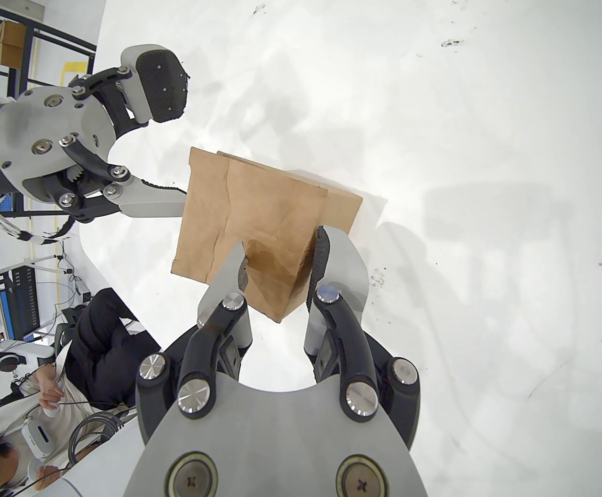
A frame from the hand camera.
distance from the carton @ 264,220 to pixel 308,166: 4 inches
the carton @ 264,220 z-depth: 5 inches
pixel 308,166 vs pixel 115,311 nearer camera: pixel 308,166
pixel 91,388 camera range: 36 inches
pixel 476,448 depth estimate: 6 inches
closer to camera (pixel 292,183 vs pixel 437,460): pixel 292,183
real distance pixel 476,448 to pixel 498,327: 4 inches
